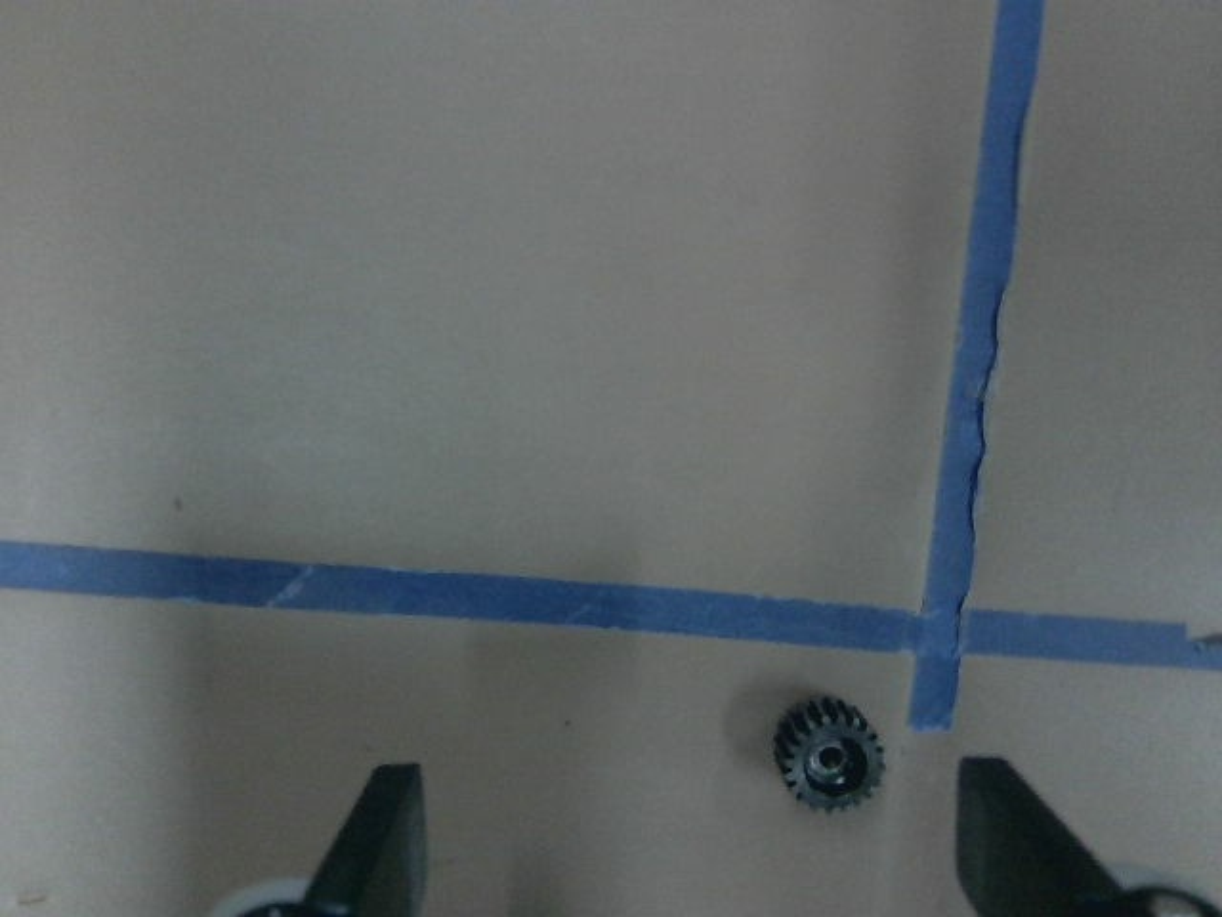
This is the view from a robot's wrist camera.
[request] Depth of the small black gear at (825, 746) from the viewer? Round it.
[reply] Roughly 19 cm.
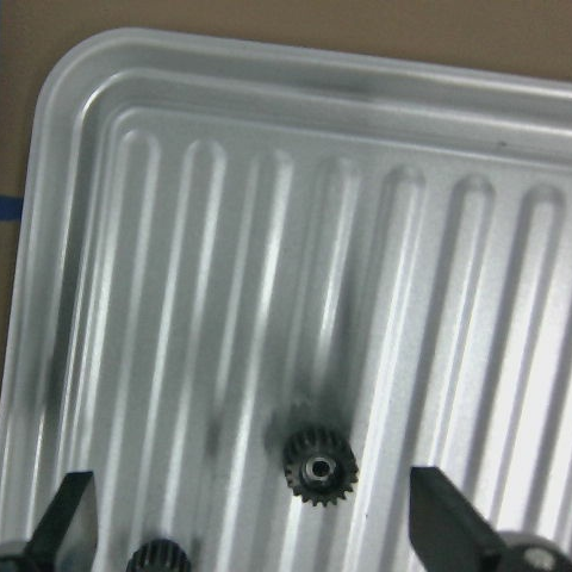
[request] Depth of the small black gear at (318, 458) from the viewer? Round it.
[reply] Roughly 17 cm.
